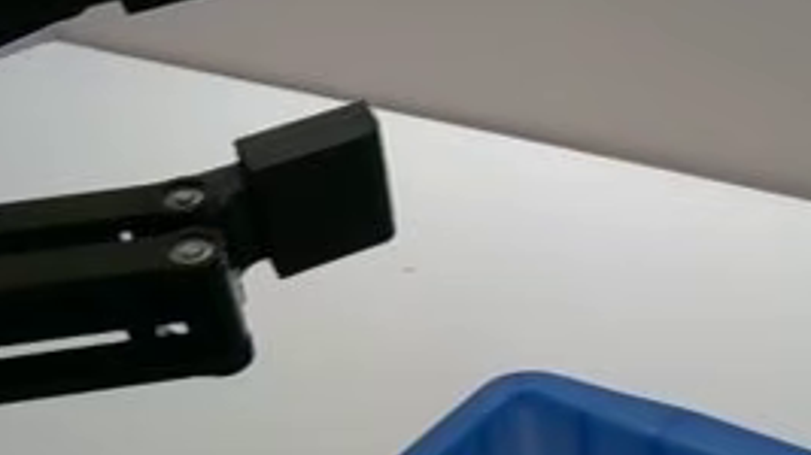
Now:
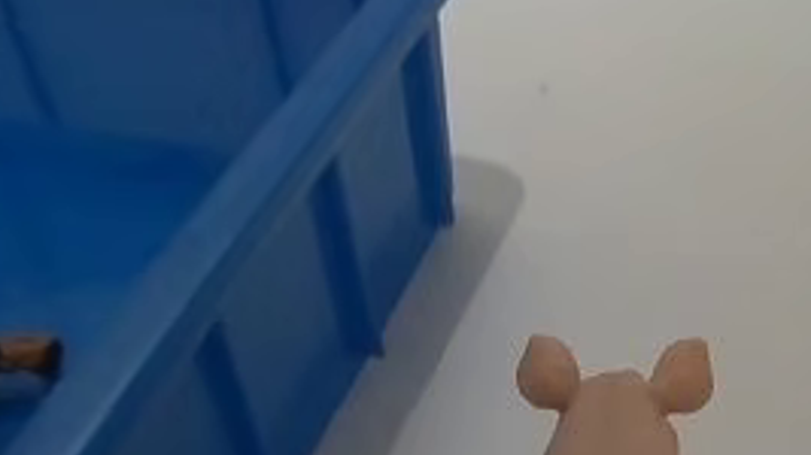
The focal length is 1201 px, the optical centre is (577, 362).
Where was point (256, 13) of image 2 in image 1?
out of view
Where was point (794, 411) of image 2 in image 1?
out of view
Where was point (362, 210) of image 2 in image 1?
out of view
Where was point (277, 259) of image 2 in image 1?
out of view
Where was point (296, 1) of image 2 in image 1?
out of view
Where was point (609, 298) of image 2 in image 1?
out of view
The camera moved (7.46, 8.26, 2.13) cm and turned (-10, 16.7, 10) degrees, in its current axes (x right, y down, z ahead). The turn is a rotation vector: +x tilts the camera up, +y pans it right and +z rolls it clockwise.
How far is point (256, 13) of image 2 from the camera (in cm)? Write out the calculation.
Match in image 1: out of view, so can't triangulate
Estimated depth ≈ 28.4 cm
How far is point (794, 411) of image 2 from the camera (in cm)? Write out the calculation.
Match in image 1: out of view, so can't triangulate
Estimated depth ≈ 25.5 cm
